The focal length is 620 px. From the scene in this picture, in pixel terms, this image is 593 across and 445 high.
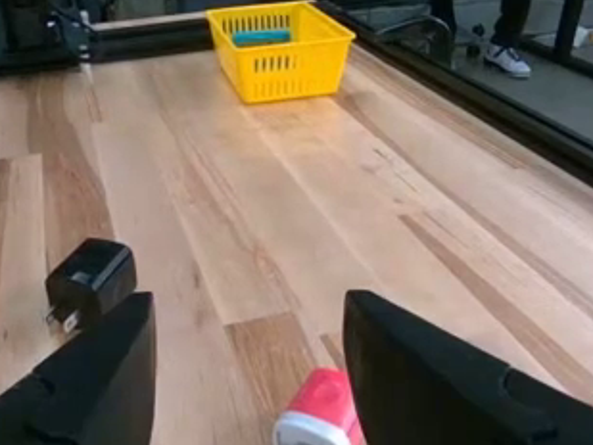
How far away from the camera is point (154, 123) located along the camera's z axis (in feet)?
1.843

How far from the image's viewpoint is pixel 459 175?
0.474m

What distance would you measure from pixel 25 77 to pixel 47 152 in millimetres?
234

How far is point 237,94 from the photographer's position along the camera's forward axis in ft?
2.056

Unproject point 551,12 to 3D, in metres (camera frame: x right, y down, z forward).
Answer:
(1.580, -1.327, 4.150)

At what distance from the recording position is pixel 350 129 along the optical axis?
0.550 meters

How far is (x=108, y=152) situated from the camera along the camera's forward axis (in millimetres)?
507

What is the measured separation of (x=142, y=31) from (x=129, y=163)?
34.6 cm

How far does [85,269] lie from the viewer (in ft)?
1.004

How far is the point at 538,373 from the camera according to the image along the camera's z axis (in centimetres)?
30.3

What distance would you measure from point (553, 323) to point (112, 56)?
593 millimetres

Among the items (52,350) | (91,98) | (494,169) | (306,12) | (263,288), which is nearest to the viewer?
(52,350)

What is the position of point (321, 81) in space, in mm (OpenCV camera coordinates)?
(22, -137, 612)

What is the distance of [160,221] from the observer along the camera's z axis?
1.353 feet

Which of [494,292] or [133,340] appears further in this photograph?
[494,292]

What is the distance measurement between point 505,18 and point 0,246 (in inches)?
137.94

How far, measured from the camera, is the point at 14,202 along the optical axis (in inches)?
17.05

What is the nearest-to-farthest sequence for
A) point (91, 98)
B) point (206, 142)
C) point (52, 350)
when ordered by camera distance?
point (52, 350) < point (206, 142) < point (91, 98)

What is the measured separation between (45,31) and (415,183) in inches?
18.24

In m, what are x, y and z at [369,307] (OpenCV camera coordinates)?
(0.011, 0.013, 0.100)

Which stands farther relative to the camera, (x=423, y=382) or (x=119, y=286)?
(x=119, y=286)

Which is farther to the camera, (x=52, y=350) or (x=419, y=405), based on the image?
(x=52, y=350)
